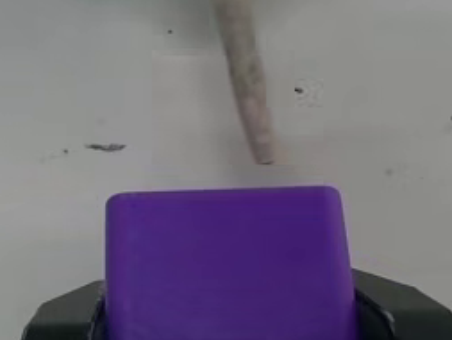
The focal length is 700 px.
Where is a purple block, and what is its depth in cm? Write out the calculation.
Pixel: (229, 314)
Opposite edges: (108, 318), (356, 308)
Size in the image = sqrt((356 - 108)^2 + (318 - 308)^2) = 248 px
Physical size: about 2.8 cm
Distance = focal length * physical size / size in the image = 700 * 2.8 / 248 = 7.9 cm
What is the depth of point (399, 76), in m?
0.117
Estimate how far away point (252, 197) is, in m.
0.085
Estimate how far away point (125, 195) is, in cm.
8.7
